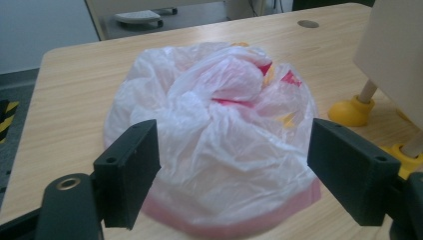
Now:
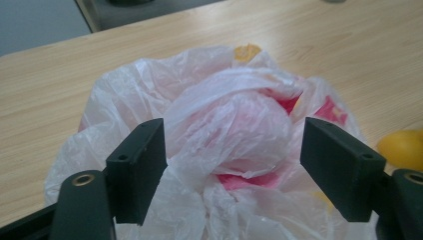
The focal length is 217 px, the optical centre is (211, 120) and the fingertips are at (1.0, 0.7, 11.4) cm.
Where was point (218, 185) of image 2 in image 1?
[217, 103]
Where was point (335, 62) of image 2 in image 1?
[305, 64]
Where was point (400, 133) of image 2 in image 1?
[342, 102]
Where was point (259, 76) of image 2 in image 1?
[244, 49]
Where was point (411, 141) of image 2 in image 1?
[347, 105]
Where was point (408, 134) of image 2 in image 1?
[346, 102]
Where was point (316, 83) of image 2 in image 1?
[283, 64]
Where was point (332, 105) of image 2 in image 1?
[292, 75]
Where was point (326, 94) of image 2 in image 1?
[289, 69]
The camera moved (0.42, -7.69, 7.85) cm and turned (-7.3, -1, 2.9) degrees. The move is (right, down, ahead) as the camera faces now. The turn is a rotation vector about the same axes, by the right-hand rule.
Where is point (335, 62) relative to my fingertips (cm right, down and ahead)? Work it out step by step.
Match in image 1: (305, 64)
Lens distortion: small
Corrected for the turn = (305, 64) rotated by (7.3, 1, -2.9) degrees = (310, 28)
Parallax in y = 28 - 62 = -34 px
Pixels from centre = 28 - 120 = -92 px
Depth = (focal length · move down - pixels from centre · move ahead) / parallax = (217 · (-7.69) - (-92) · 7.85) / (-34) = (-1668.73 - (-722.2)) / (-34) = -946.53 / (-34) = 27.8 cm
Right of the camera ≈ 16.0 cm
Down from the camera ≈ -7.5 cm
Offset = (right, down, depth) - fingertips = (16.0, -7.5, 27.8) - (1.0, 0.7, 11.4) = (15.0, -8.2, 16.4) cm
If I closed now, would that point be between the fingertips? no
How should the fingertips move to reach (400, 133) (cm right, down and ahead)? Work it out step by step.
Match in image 1: (342, 102)
Lens distortion: small
Corrected for the turn = (342, 102) rotated by (7.3, 1, -2.9) degrees = (348, 66)
Parallax in y = 66 - 133 = -67 px
Pixels from centre = 66 - 120 = -54 px
Depth = (focal length · move down - pixels from centre · move ahead) / parallax = (217 · (-7.69) - (-54) · 7.85) / (-67) = (-1668.73 - (-423.9)) / (-67) = -1244.83 / (-67) = 18.6 cm
Right of the camera = (x - centre x) · depth / focal length = (400 - 211) · 18.6 / 217 = 16.2 cm
Down from the camera = (y - centre y) · depth / focal length = (133 - 120) · 18.6 / 217 = 1.1 cm
Offset = (right, down, depth) - fingertips = (16.2, 1.1, 18.6) - (1.0, 0.7, 11.4) = (15.2, 0.4, 7.2) cm
If I closed now, would that point be between the fingertips? no
